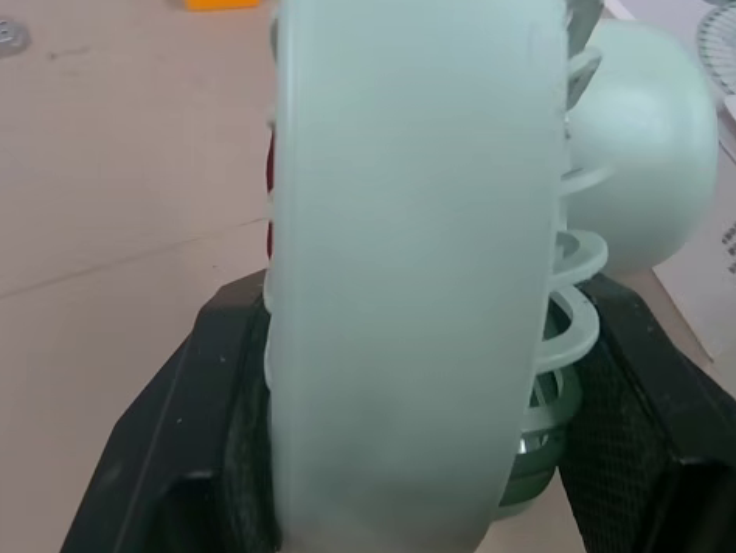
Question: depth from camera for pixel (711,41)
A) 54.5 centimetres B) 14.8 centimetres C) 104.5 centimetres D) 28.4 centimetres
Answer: D

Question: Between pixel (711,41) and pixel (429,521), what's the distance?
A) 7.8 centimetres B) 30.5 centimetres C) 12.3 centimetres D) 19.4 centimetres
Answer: B

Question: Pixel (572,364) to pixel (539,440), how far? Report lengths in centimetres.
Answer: 1.0 centimetres

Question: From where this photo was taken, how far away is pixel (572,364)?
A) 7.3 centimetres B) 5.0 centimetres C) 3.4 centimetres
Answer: A

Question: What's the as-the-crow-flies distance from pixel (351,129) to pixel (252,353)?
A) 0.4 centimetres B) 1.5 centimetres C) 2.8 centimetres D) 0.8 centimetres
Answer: C

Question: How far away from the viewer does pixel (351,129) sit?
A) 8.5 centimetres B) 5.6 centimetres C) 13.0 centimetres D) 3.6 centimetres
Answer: B

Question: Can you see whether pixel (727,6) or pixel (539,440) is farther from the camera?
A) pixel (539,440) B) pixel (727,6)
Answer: B

